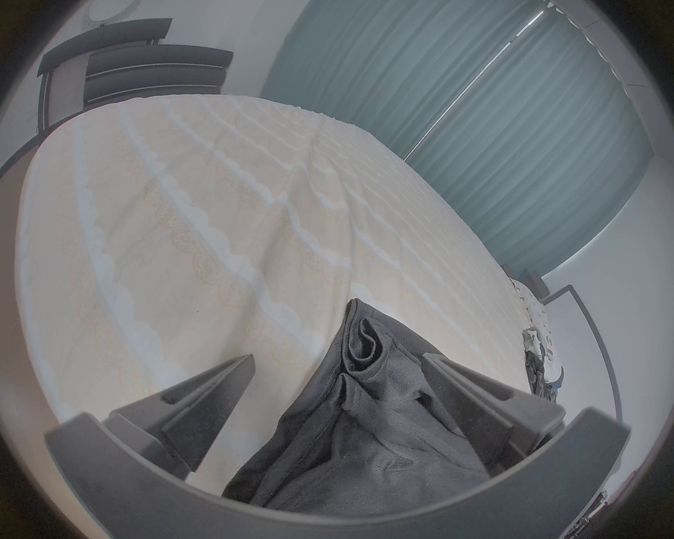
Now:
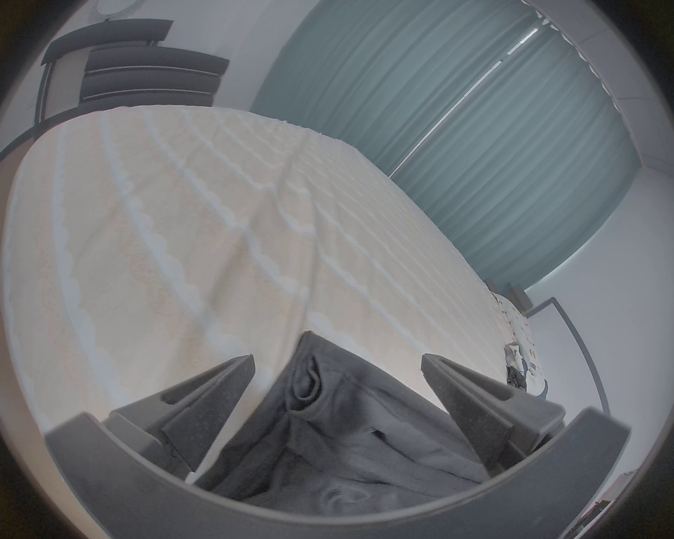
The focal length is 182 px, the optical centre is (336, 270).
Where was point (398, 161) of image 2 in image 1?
[413, 144]
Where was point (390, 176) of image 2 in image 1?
[405, 159]
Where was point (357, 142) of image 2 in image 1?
[369, 127]
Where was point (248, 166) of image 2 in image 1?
[274, 148]
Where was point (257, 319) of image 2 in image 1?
[305, 288]
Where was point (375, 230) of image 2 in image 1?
[399, 210]
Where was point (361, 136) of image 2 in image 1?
[373, 120]
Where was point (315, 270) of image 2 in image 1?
[352, 243]
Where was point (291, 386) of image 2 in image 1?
[347, 349]
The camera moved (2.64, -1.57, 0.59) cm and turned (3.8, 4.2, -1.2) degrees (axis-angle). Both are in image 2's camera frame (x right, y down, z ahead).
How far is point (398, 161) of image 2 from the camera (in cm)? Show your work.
In image 1: (413, 144)
Lens distortion: too large to triangulate
Estimated depth ≈ 131.0 cm
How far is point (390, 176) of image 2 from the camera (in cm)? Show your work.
In image 1: (405, 159)
Lens distortion: too large to triangulate
Estimated depth ≈ 139.7 cm
